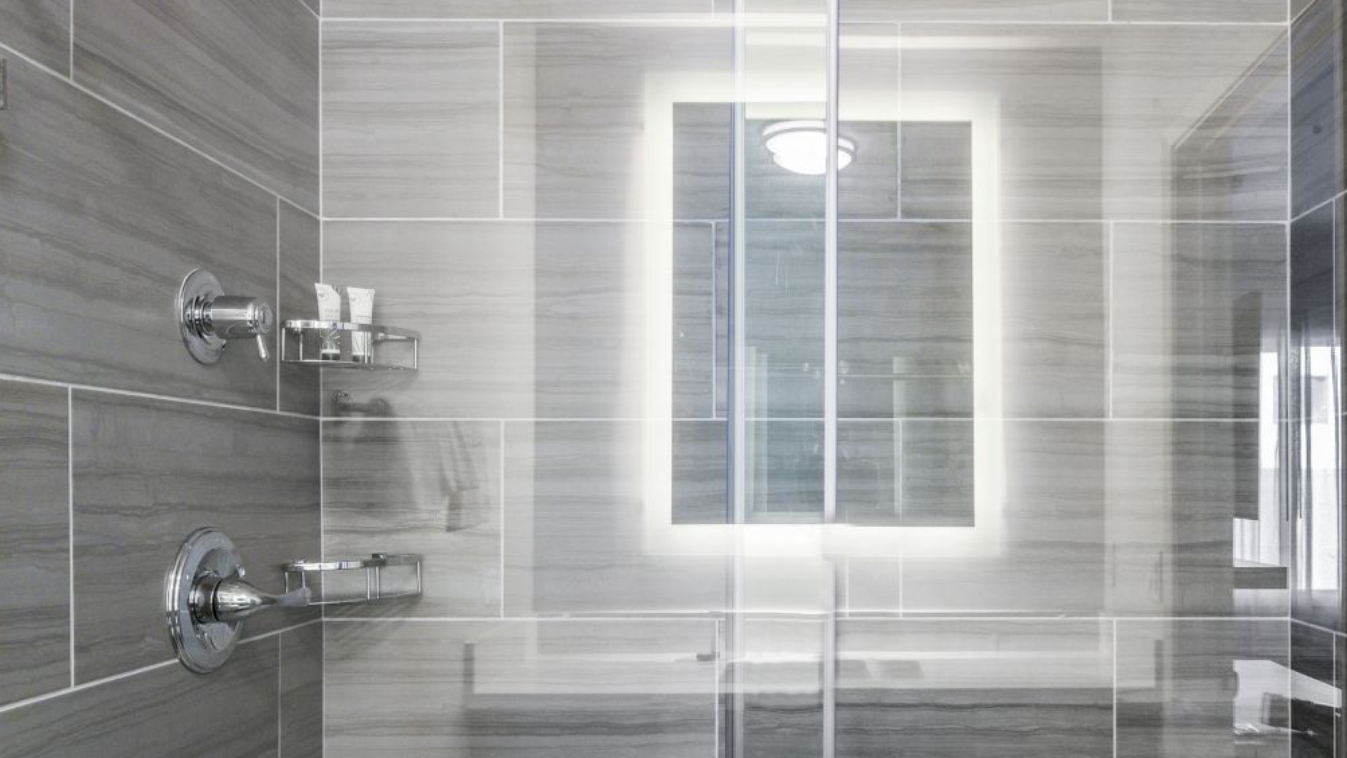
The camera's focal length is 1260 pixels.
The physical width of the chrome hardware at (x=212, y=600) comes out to 20 cm.
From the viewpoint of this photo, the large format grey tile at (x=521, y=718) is 183 cm away.
